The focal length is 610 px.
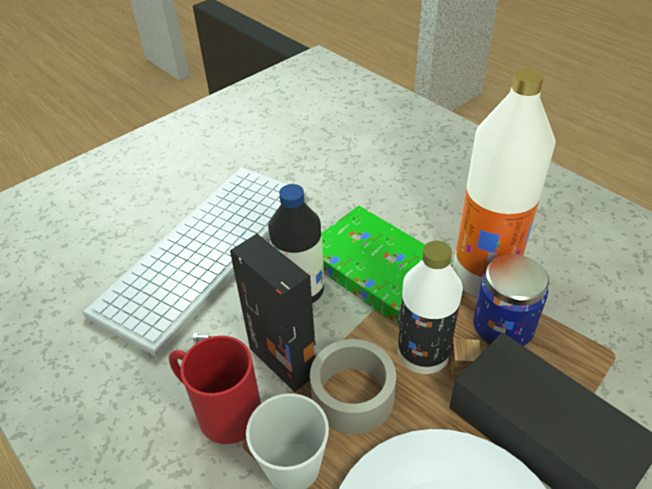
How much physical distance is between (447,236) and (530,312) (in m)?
0.230

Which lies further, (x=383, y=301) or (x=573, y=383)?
(x=383, y=301)

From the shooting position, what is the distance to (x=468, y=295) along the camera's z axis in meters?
0.834

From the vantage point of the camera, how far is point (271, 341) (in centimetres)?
70.3

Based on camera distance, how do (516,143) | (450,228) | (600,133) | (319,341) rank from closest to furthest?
(516,143)
(319,341)
(450,228)
(600,133)

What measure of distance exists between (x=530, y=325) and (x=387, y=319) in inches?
7.13

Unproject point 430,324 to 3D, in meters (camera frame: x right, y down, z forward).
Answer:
(0.116, 0.089, 0.678)

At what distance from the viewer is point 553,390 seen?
2.155ft

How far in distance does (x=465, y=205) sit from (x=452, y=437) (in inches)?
10.96

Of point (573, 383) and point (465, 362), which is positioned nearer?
point (573, 383)

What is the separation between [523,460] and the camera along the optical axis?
2.150 ft

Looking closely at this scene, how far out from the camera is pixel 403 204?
3.189ft

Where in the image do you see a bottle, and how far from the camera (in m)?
[504, 180], 0.687 m

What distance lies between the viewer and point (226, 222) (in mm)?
935

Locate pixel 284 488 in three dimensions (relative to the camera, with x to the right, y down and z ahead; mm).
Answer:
(-44, 256, 640)

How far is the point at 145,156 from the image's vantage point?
3.551 feet

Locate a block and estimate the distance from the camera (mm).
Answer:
[464,354], 730 mm

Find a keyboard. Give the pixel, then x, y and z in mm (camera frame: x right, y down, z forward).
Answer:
(187,264), at (-198, 28, 870)

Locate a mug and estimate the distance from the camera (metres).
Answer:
(218, 375), 0.718 metres

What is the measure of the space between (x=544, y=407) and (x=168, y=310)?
48.0cm

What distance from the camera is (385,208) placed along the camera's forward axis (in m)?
0.967
